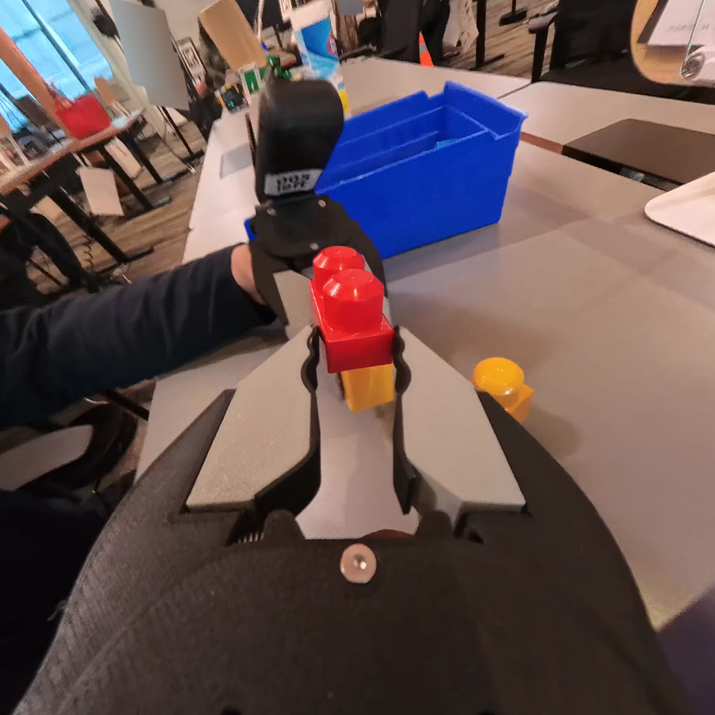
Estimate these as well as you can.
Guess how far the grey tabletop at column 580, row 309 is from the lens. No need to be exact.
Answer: 25 cm.
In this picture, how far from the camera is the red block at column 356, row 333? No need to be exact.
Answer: 13 cm.
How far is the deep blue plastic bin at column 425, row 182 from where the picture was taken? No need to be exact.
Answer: 29 cm.
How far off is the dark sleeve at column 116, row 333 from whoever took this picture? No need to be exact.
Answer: 31 cm.
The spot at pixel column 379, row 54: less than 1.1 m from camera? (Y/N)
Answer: N.
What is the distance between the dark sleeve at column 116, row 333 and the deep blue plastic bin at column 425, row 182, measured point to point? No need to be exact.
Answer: 35 cm.
